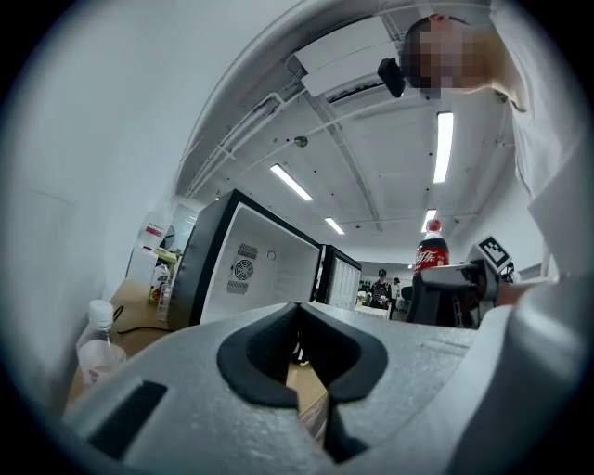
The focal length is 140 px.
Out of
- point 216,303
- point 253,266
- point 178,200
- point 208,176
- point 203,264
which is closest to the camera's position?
point 203,264

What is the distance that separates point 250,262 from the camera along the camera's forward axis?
56.0 cm

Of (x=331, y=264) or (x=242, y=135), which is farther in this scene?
(x=242, y=135)

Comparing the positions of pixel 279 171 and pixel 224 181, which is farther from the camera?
pixel 224 181

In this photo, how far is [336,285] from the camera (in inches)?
23.02

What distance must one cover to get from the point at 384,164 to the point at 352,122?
3.731ft

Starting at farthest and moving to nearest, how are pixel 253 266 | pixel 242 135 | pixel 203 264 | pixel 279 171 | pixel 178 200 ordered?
pixel 178 200, pixel 279 171, pixel 242 135, pixel 253 266, pixel 203 264

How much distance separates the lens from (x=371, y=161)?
2481 mm

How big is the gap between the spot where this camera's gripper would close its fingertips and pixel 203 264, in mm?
239

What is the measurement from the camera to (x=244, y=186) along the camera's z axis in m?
4.532

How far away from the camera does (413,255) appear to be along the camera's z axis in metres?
4.573

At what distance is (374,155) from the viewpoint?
2.315 metres

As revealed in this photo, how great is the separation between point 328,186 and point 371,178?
1.194 m

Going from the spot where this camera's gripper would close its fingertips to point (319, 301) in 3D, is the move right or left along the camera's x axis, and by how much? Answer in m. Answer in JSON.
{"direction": "right", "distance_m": 0.074}

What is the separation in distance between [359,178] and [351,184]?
37.6cm

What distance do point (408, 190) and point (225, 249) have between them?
397.2 centimetres

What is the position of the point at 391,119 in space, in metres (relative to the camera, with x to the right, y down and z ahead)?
(1.453, -1.812, 1.562)

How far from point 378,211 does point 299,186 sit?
2772 mm

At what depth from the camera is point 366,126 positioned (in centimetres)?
183.5

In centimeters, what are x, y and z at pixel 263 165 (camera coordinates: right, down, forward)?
(-92.5, -185.8, 344.9)

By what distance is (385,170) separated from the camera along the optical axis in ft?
8.379

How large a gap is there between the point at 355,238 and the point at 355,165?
153.35 inches

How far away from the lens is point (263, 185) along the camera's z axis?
4.307m

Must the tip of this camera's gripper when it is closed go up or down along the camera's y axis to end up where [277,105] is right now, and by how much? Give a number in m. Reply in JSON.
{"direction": "up", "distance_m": 1.659}

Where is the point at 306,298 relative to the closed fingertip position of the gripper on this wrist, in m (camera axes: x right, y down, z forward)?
(0.027, 0.194, 0.409)

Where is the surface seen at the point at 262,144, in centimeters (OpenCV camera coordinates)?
(-79.7, -203.8, 276.2)

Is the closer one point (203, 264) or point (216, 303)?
point (203, 264)
